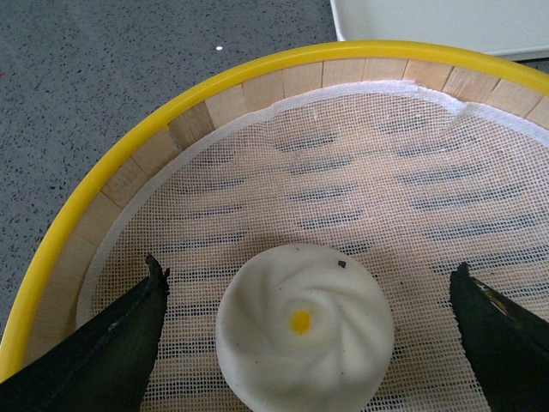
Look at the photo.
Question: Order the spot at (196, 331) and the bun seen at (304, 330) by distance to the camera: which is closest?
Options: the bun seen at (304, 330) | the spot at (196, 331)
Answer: the bun seen at (304, 330)

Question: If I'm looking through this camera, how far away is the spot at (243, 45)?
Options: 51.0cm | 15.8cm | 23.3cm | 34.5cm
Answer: 23.3cm

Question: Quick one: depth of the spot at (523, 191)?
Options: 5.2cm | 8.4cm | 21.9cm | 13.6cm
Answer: 13.6cm

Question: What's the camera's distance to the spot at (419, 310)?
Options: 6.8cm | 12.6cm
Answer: 12.6cm

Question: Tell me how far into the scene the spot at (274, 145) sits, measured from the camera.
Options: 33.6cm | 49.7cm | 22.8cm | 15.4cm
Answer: 15.4cm

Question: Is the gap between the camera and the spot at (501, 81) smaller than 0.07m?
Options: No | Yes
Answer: No

